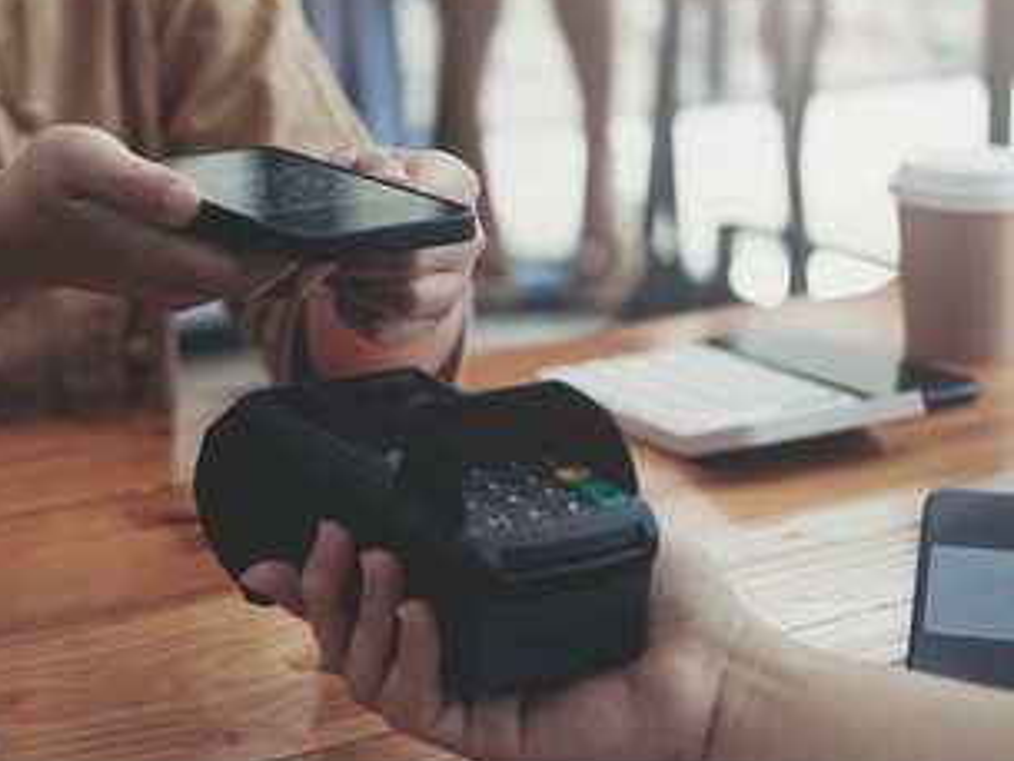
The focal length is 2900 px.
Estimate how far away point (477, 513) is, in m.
0.969
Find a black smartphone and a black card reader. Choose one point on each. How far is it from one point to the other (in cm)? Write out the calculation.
Black smartphone: at (314, 207), depth ~ 108.0 cm
Black card reader: at (450, 510), depth ~ 96.1 cm
Gap across the image ~ 11.5 cm
Depth gap = 108.0 - 96.1 = 11.9 cm
Distance = sqrt(gap across the image**2 + depth gap**2) = sqrt(11.5**2 + 11.9**2) = 16.5 cm
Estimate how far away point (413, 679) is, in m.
0.994
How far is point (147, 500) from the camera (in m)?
1.275
